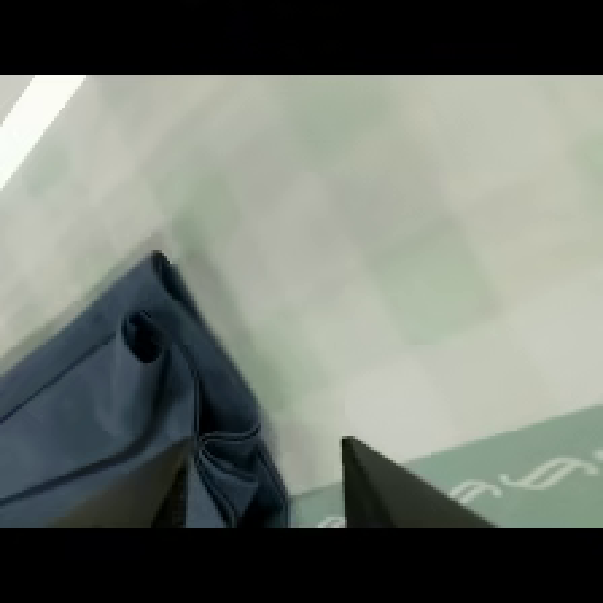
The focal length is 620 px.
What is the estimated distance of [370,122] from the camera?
0.760 ft

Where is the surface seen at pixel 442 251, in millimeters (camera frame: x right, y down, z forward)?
(67, -31, 229)

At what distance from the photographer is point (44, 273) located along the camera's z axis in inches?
14.43

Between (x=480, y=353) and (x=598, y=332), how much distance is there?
0.131 feet

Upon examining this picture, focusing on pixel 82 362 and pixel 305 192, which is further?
pixel 82 362

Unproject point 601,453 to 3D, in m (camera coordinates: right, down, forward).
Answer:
(0.118, 0.041, 0.215)

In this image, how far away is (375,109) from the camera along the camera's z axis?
0.23 meters

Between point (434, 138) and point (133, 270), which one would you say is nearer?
point (434, 138)

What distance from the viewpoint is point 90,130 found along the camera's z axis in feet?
1.02

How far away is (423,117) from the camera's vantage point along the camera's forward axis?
0.723 ft

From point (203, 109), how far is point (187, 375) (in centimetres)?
12.6

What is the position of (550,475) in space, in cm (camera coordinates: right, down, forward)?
(10.6, 5.2, 22.8)

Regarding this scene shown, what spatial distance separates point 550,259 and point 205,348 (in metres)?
0.16

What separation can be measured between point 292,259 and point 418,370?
0.07 metres

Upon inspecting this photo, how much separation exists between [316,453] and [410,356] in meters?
0.07

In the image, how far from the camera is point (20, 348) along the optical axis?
0.40 meters

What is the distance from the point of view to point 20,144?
0.35m

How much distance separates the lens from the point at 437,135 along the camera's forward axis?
8.64 inches

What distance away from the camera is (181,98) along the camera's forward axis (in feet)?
0.91

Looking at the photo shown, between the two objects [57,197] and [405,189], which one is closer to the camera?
[405,189]

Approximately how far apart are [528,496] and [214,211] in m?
0.18
